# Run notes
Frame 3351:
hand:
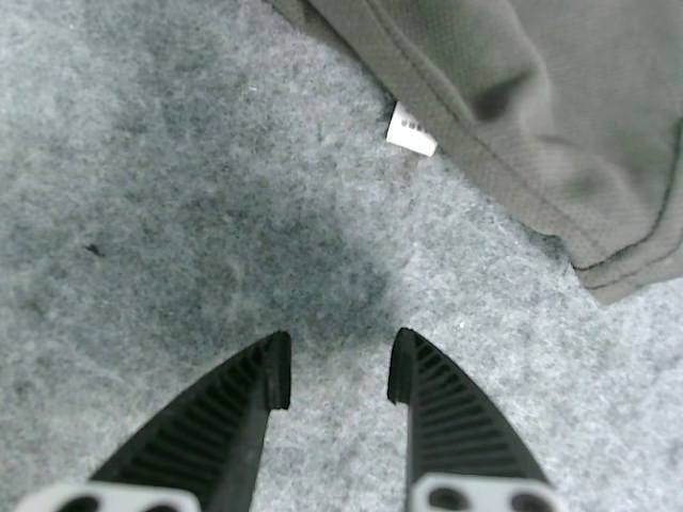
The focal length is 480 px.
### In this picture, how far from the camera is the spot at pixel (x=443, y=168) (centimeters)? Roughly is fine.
14 cm

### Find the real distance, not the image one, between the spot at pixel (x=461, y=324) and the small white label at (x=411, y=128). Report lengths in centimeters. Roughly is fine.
6 cm

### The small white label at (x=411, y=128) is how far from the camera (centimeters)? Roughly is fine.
14 cm

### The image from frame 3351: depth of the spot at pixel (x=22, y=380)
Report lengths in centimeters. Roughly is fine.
12 cm

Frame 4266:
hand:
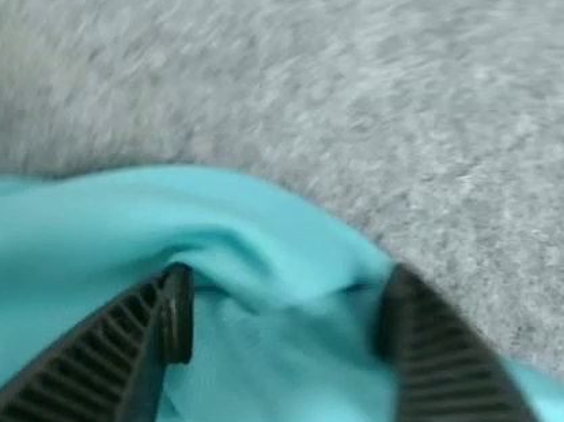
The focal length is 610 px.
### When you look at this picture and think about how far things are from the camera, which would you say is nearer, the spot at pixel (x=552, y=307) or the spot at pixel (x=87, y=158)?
the spot at pixel (x=552, y=307)

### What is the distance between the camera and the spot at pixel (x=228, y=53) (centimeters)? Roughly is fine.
18 cm

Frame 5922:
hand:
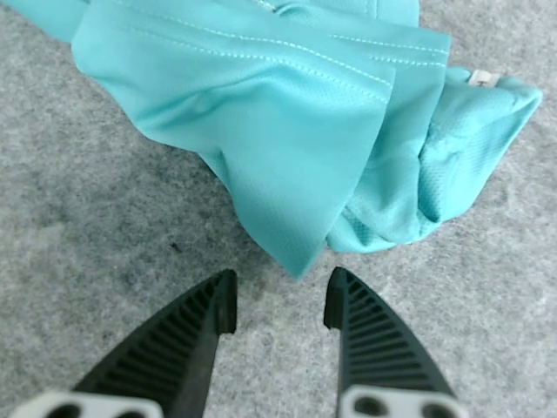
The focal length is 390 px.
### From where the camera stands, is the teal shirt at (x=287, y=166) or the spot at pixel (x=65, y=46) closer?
the teal shirt at (x=287, y=166)

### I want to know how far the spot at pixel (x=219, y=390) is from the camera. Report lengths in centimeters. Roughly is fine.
14 cm

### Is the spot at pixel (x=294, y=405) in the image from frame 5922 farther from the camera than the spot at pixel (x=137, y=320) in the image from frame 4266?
yep

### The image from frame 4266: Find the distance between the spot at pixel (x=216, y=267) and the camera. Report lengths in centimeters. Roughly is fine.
14 cm

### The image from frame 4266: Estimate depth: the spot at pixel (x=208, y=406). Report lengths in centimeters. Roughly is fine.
14 cm

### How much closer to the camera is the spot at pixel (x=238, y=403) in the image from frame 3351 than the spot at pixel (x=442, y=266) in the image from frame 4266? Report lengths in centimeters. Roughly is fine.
7 cm

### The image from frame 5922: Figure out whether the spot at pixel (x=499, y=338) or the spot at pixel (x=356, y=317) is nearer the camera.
the spot at pixel (x=356, y=317)

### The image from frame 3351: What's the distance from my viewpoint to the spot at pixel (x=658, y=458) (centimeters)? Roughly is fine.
14 cm

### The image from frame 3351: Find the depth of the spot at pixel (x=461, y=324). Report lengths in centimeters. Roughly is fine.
14 cm

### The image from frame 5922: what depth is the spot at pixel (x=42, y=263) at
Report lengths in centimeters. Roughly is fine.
14 cm

